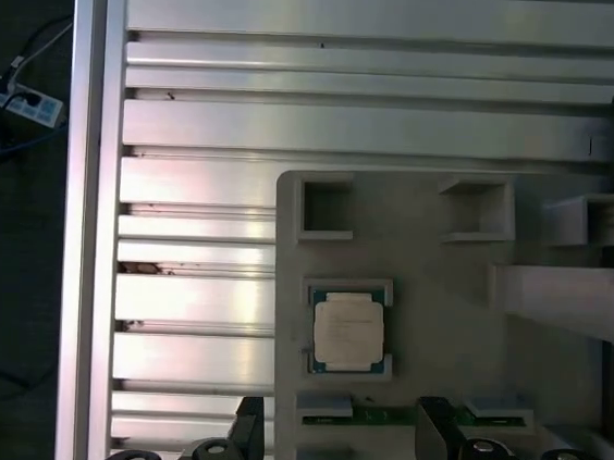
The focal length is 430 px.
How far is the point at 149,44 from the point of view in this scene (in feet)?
0.99

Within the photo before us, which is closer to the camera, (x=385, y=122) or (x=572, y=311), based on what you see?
(x=572, y=311)

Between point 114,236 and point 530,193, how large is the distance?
28.0 centimetres

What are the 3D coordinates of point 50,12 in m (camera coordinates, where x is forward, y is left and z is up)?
(1.146, 0.669, 0.568)

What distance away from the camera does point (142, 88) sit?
30.0 centimetres

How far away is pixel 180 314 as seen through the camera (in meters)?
0.29

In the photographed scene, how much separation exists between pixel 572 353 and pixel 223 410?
23.5 cm

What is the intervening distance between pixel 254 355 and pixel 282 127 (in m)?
0.15

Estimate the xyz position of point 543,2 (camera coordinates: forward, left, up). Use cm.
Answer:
(29.7, -16.3, 15.7)

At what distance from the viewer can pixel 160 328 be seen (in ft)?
0.95

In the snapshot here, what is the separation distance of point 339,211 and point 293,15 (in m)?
0.14

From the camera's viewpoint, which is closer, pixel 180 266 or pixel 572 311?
pixel 572 311

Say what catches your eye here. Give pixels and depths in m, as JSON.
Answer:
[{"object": "green memory stick", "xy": [387, 414], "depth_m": 0.269}, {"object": "cpu", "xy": [348, 330], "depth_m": 0.266}]

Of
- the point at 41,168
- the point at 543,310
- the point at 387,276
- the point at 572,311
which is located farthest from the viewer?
the point at 41,168

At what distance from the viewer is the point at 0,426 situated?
109.5 centimetres

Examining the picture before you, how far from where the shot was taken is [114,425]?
0.940 ft

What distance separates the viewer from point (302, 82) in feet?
0.97

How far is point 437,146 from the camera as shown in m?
0.29
